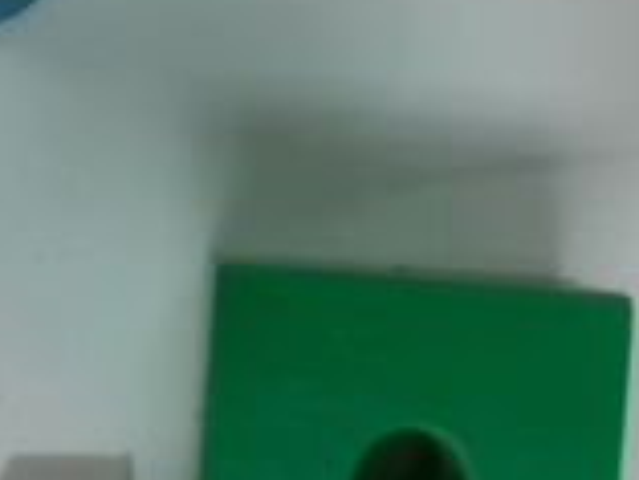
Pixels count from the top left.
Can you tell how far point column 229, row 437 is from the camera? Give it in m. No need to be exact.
About 0.18 metres from the camera.
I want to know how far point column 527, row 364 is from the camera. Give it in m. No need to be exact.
Maybe 0.18 metres.
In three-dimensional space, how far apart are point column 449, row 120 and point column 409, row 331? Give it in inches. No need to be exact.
About 2 inches apart.
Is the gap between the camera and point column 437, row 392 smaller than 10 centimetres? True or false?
False.
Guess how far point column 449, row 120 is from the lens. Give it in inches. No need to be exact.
Somewhere near 8 inches.
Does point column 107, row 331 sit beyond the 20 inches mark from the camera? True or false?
False.
